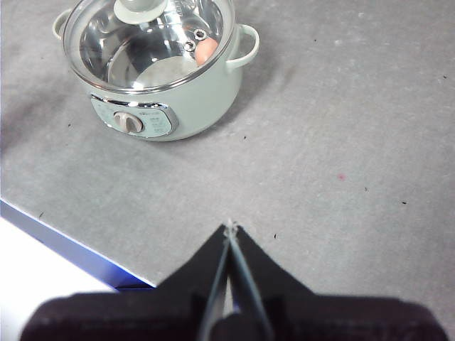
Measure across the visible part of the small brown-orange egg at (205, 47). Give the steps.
True size ≈ 4.4 cm
Edges: (195, 58), (214, 39)
Size in the image = sqrt((214 - 195)^2 + (58 - 39)^2) = 27 px
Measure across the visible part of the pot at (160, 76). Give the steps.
True size ≈ 22.8 cm
Edges: (73, 70), (242, 70)
Size in the image = 242 - 73 = 169 px
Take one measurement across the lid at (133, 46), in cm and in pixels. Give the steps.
True size ≈ 21.9 cm
Edges: (64, 46), (225, 46)
Size in the image = 225 - 64 = 161 px
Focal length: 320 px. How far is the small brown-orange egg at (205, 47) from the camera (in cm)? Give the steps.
Depth = focal length * true size / size in the image = 320 * 4.4 / 27 = 52.1 cm
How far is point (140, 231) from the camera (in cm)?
45.7
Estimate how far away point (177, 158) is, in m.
0.50
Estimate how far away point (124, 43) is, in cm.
51.7
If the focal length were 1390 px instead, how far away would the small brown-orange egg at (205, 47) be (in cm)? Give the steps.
Depth = focal length * true size / size in the image = 1390 * 4.4 / 27 = 226.5 cm
